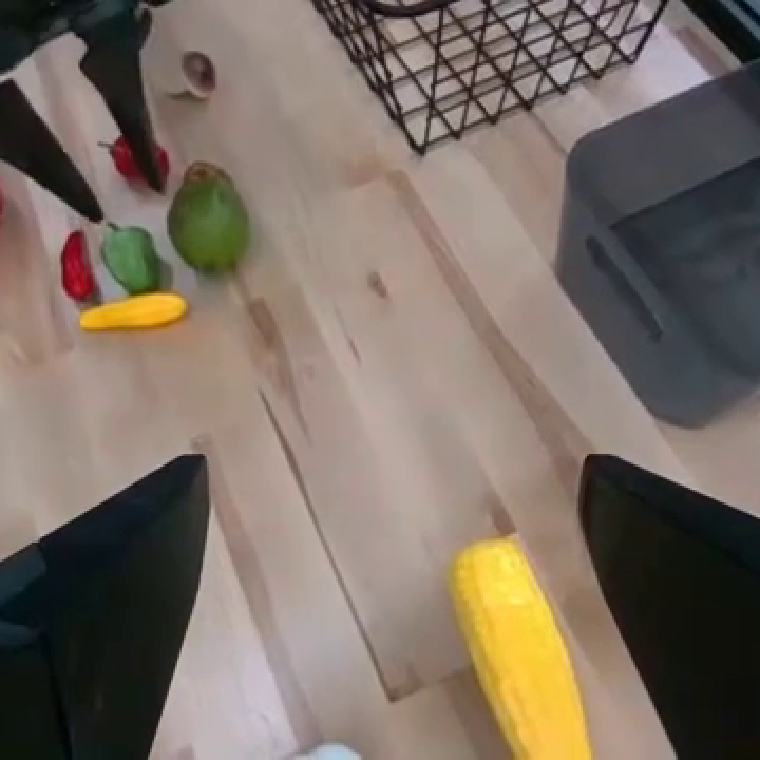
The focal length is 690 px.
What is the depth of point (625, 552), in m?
0.093
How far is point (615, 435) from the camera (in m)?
0.343
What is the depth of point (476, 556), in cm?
29.4
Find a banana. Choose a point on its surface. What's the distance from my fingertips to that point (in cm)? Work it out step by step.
Where the fingertips would meet: at (414, 493), depth ~ 10.9 cm
Banana: at (522, 647), depth ~ 27.9 cm
Forward = object depth - fingertip depth = 27.9 - 10.9 = 17.0 cm
Right of the fingertips ~ 6.0 cm
Down from the fingertips ~ 9.2 cm
Straight-line distance = sqrt(forward**2 + right**2 + down**2) = sqrt(17.0**2 + 6.0**2 + 9.2**2) = 20.2 cm
